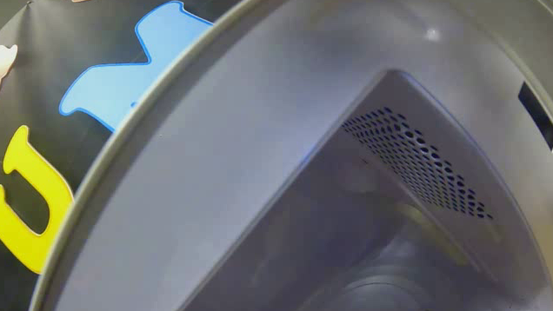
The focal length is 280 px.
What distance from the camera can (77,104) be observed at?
45.5cm

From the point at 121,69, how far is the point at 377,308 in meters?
0.58

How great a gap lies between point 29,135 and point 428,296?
73.2 cm

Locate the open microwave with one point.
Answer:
[482,35]

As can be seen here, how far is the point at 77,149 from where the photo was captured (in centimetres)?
44.5

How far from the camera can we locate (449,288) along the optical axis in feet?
0.53

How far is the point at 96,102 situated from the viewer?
1.493 feet

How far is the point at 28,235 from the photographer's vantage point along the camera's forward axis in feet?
1.36

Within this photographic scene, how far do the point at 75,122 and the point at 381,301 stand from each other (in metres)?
0.58

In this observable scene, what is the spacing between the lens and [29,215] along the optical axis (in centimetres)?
42.3

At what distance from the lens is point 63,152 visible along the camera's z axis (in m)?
0.44

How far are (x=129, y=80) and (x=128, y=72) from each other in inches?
0.86

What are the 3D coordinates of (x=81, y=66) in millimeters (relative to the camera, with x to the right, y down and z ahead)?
(-387, -249, 468)

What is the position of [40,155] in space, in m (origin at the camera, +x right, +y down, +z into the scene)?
(-0.476, -0.044, 0.442)

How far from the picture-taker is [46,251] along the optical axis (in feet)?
1.36
